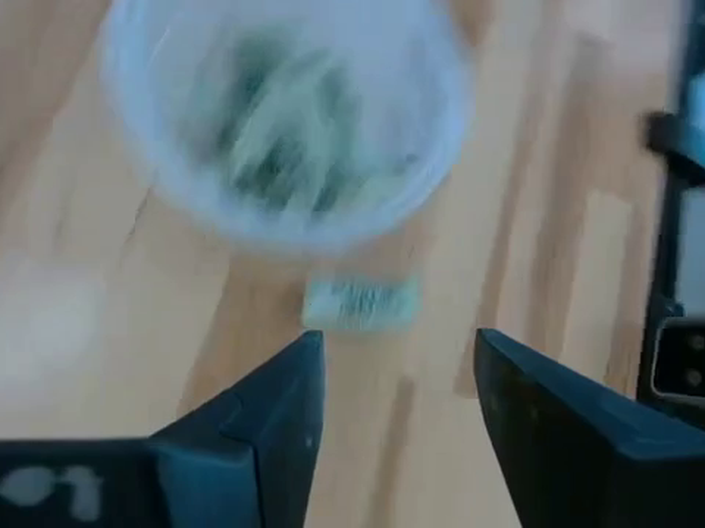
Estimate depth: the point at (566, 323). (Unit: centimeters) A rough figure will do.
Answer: 26 cm
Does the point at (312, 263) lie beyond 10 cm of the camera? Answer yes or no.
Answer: Yes
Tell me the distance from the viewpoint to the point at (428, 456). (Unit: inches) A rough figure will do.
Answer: 9 in
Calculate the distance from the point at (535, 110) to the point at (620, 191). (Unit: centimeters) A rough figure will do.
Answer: 7 cm
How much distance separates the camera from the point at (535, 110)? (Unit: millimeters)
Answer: 276 mm
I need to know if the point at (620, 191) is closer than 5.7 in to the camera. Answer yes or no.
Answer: No
